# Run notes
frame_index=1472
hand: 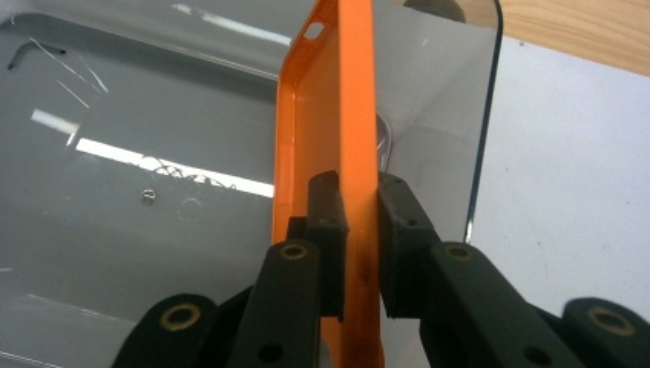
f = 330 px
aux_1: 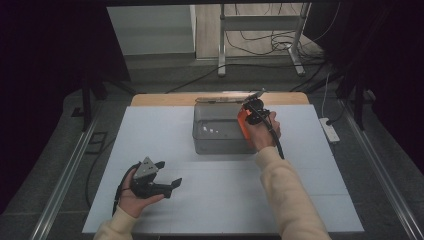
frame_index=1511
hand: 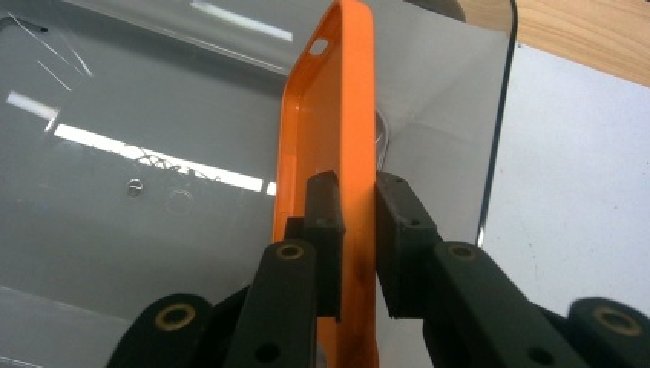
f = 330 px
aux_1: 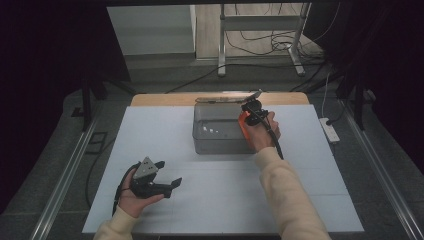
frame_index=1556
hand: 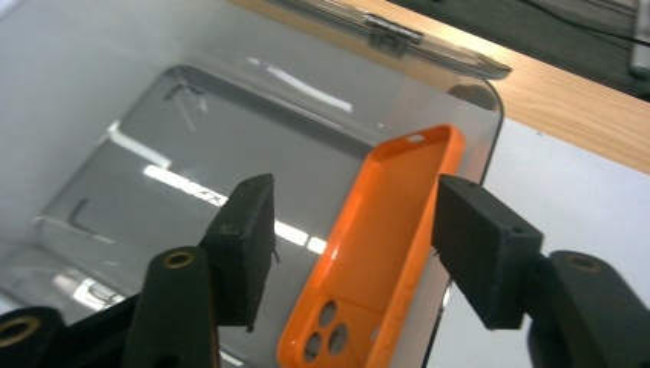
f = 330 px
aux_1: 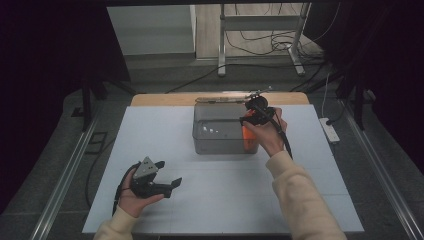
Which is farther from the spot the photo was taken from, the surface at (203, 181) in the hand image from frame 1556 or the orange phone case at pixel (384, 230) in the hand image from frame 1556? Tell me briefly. The surface at (203, 181) in the hand image from frame 1556 is more distant.
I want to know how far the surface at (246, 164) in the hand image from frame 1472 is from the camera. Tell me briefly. The surface at (246, 164) in the hand image from frame 1472 sits about 0.176 m away.
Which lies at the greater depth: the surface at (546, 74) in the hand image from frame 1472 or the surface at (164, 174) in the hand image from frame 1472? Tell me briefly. The surface at (546, 74) in the hand image from frame 1472, I'd say.
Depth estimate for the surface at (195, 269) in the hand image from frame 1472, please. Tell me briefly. Somewhere near 0.162 m.
